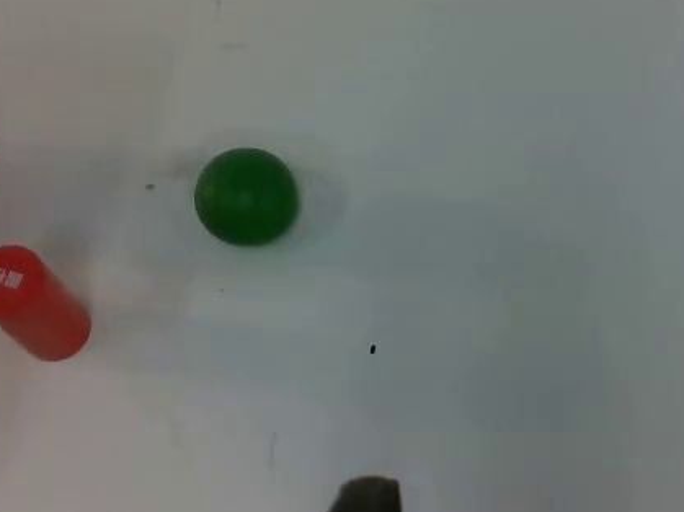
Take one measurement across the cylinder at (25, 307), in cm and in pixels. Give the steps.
True span ~ 2.8 cm
Endpoints: (3, 330), (56, 277)
Apparent span = sqrt((56 - 3)**2 + (330 - 277)**2) = 75 px
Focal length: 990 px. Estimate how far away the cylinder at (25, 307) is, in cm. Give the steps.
Depth = focal length * true span / apparent span = 990 * 2.8 / 75 = 37.0 cm
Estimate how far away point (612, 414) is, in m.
0.430
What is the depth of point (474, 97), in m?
0.495
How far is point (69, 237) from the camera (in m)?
0.459
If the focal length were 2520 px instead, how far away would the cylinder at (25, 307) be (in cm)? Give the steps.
Depth = focal length * true span / apparent span = 2520 * 2.8 / 75 = 94.1 cm
